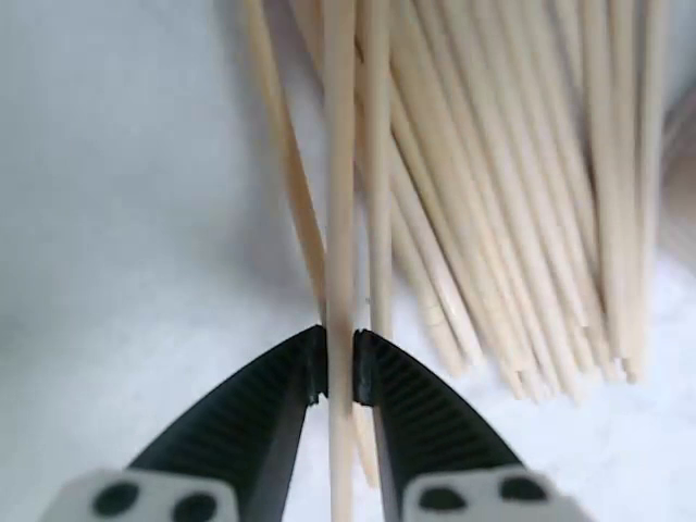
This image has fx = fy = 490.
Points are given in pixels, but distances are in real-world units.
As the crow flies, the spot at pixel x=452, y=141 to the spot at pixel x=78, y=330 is 4.5 inches.
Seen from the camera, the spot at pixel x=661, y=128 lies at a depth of 5.7 inches.
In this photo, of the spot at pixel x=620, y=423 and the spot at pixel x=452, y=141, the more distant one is the spot at pixel x=620, y=423.
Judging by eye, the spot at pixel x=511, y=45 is 5.1 inches from the camera.
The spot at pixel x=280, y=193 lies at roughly 5.2 inches from the camera.
